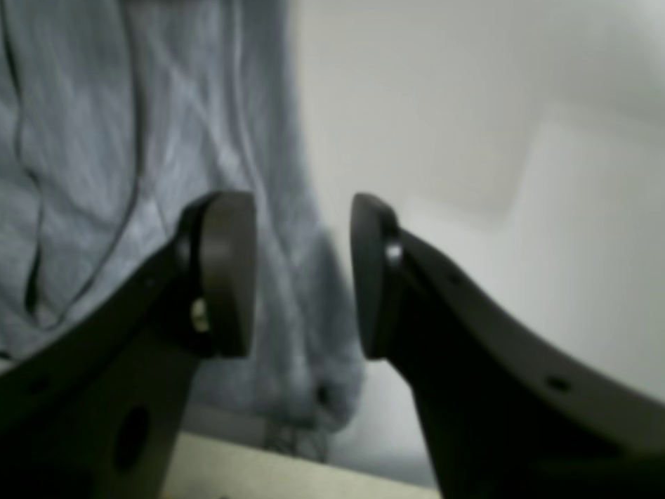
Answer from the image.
Now find how far the T-shirt seen at (84, 138) is from the spot at pixel (323, 144). (in m) No need to be exact.

I'd say 0.09 m.

Can you see whether the T-shirt seen at (84, 138) or the spot at pixel (479, 101) is farther from the camera?

That's the T-shirt seen at (84, 138).

quick check: the spot at pixel (200, 426) or the spot at pixel (640, 226) closer to cam?

Pretty sure it's the spot at pixel (640, 226).

Depth to the spot at pixel (129, 226), please. (in m) No need to be exact.

Roughly 0.15 m from the viewpoint.

Camera distance of the spot at pixel (236, 154)? (in m) No need to be exact.

Around 0.13 m.

What's the distance from my viewpoint to the spot at pixel (323, 144)? (in m) No need to be exact.

0.13 m from the camera.

how far away is the spot at pixel (569, 194) from the camera in this shot
(in m) No need to be exact.

Approximately 0.12 m.

Not the pixel distance, the real one: how far is the spot at pixel (236, 154) from the spot at pixel (200, 426)? (in m) No need to be exact.

Somewhere around 0.14 m.

